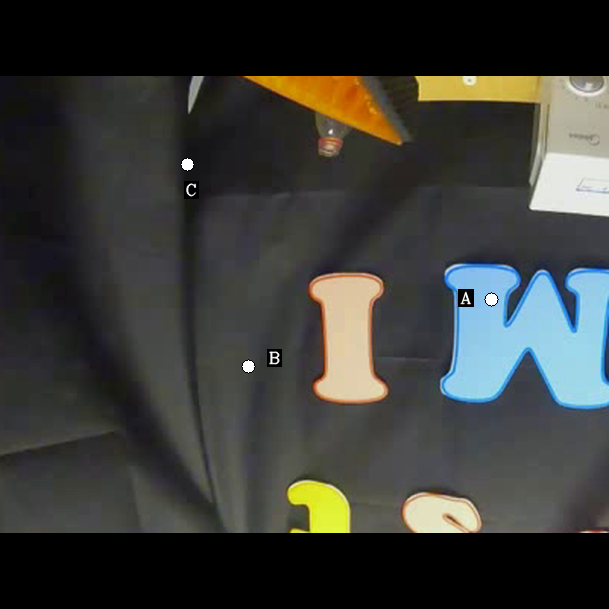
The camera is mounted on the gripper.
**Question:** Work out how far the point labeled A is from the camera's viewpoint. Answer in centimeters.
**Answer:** 86.4

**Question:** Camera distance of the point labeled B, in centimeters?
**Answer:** 105.9

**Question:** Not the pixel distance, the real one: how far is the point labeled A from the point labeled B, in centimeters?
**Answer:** 53.6

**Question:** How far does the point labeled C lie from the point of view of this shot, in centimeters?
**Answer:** 103.9

